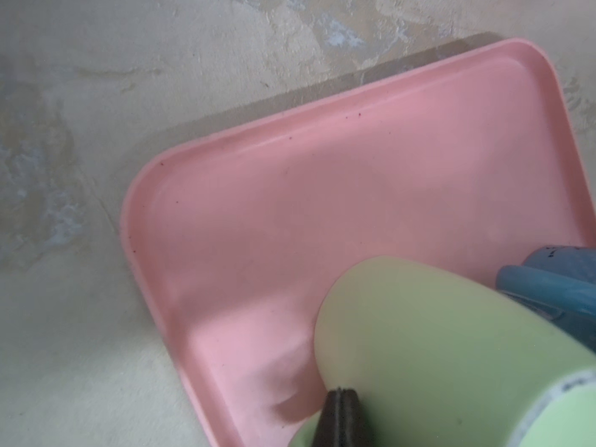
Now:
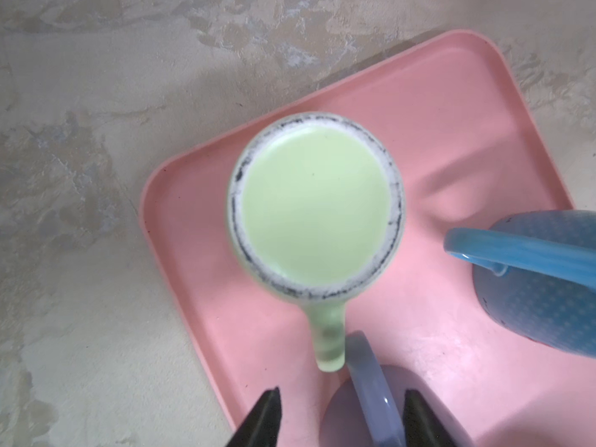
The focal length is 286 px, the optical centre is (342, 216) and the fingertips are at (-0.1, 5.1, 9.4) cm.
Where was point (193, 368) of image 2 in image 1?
[186, 432]
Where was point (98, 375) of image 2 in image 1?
out of view
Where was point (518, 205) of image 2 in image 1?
[551, 237]
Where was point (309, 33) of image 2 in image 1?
[356, 8]
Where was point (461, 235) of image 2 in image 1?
[515, 275]
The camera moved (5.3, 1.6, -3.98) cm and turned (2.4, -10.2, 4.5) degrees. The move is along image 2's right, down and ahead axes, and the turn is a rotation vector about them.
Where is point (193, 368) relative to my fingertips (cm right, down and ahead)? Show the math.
In image 1: (186, 432)
Lens distortion: small
Without the rotation = (186, 432) rotated by (-2.4, 10.2, -4.5) degrees = (260, 444)
Disparity in y = 444 - 368 = 76 px
Pixels from centre = 444 - 216 = 228 px
Depth = (focal length × move down - pixels from centre × move ahead) / disparity = (286 × 1.6 - 228 × (-3.98)) / 76 = (457.6 - (-907.44)) / 76 = 1365.04 / 76 = 18.0 cm
Right of the camera ≈ -9.4 cm
Down from the camera ≈ 9.1 cm
Offset = (right, down, depth) - fingertips = (-9.4, 9.1, 18.0) - (-0.1, 5.1, 9.4) = (-9.3, 4.0, 8.6) cm
Between the fingers? no
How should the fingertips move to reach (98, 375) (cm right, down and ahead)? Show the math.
In image 1: out of view, so can't triangulate
Depth ≈ 17.5 cm
Right of the camera ≈ -14.9 cm
Down from the camera ≈ 9.2 cm
Offset = (right, down, depth) - fingertips = (-14.9, 9.2, 17.5) - (-0.1, 5.1, 9.4) = (-14.8, 4.1, 8.1) cm
Between the fingers? no
